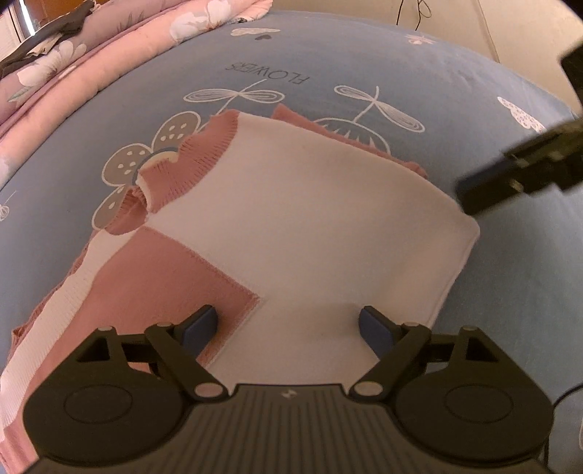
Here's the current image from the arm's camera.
Taking depth into account, what's the distance between the spot at pixel (x=343, y=96) and the spot at pixel (x=73, y=201)? Use a full sentence.
The segment joining the spot at pixel (x=343, y=96) and the spot at pixel (x=73, y=201) has a length of 364 millimetres.

Find the distance between the spot at pixel (x=73, y=201) and the camera. Use a full sentence.
The spot at pixel (x=73, y=201) sits 254 millimetres from the camera.

Can you see whether the spot at pixel (x=343, y=96) or the spot at pixel (x=247, y=354) is farther from the camera? Use a full sentence.
Between the spot at pixel (x=343, y=96) and the spot at pixel (x=247, y=354), the greater distance from the camera belongs to the spot at pixel (x=343, y=96).

Find the depth of the spot at pixel (x=124, y=72). Use a full sentence.
Seen from the camera, the spot at pixel (x=124, y=72) lies at a depth of 438 millimetres.

